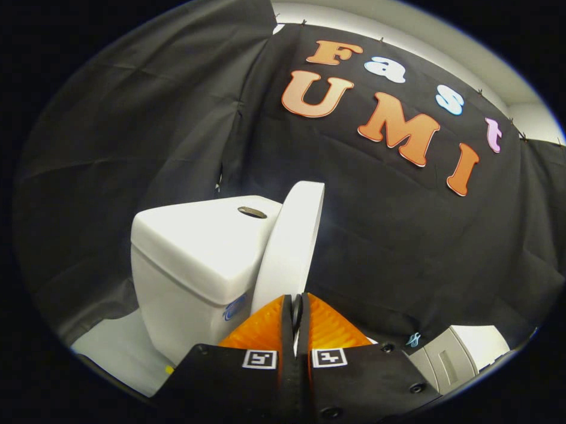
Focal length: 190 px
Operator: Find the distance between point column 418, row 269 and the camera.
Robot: 34.7 inches
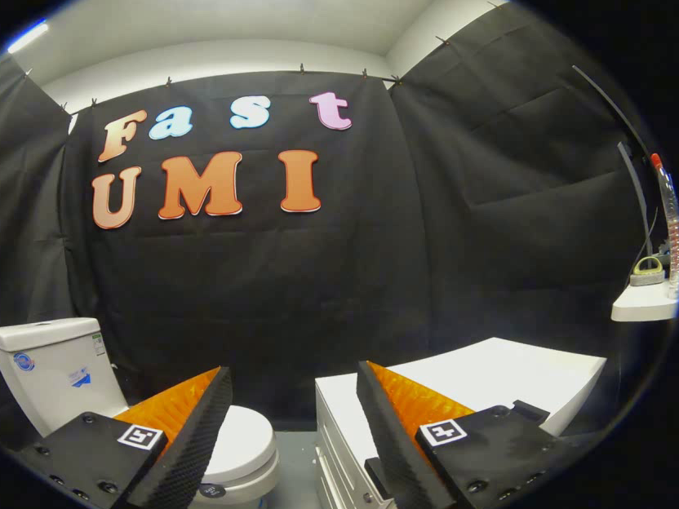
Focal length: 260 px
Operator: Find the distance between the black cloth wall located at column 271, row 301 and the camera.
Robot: 44.7 inches
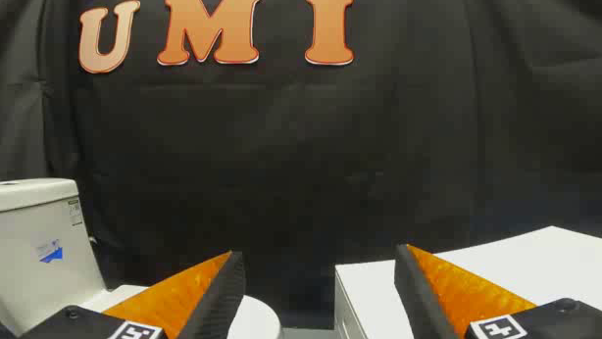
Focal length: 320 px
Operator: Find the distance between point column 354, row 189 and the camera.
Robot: 46.8 inches
